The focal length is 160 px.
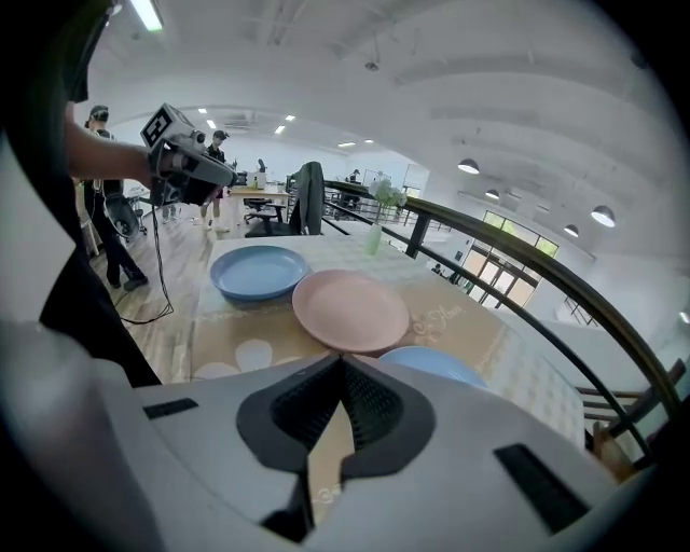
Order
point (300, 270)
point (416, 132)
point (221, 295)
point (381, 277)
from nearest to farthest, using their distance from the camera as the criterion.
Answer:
point (221, 295)
point (300, 270)
point (381, 277)
point (416, 132)

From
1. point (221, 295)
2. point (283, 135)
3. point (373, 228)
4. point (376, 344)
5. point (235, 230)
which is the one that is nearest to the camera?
point (376, 344)

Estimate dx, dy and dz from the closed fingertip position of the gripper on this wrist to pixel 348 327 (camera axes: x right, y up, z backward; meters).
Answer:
(0.017, -0.052, -0.211)

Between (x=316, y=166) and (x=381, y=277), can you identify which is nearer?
(x=381, y=277)

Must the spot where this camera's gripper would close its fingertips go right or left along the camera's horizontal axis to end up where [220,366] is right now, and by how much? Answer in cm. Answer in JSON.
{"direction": "left", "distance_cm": 18.1}

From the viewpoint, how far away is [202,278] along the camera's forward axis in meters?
1.385

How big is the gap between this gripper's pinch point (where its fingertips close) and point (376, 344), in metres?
0.191

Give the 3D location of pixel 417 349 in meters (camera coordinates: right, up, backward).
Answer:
(0.131, -0.132, -0.258)

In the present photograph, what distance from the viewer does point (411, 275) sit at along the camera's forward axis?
58.3cm

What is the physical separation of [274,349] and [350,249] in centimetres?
51.9

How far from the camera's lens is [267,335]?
10.44 inches

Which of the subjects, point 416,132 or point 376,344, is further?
point 416,132

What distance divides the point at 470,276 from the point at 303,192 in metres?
1.312

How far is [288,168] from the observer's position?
4.103 m

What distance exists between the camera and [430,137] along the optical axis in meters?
3.171

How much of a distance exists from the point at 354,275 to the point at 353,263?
0.447 ft

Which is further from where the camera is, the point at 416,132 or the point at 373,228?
the point at 416,132

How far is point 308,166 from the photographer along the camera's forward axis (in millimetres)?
1224

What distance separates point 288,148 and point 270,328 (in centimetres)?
529.8

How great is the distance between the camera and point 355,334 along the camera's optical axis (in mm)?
304

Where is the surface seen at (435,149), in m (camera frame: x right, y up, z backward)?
(2.502, 3.450, -3.446)

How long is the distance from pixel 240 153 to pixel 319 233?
4.295 m

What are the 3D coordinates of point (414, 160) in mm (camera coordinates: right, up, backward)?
(1913, 3107, -3646)

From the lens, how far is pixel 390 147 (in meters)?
3.315

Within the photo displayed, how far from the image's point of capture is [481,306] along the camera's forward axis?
48.3 centimetres

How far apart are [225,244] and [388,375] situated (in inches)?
26.03

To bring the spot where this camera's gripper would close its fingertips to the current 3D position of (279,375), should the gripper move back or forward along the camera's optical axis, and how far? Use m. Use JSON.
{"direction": "back", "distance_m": 0.031}
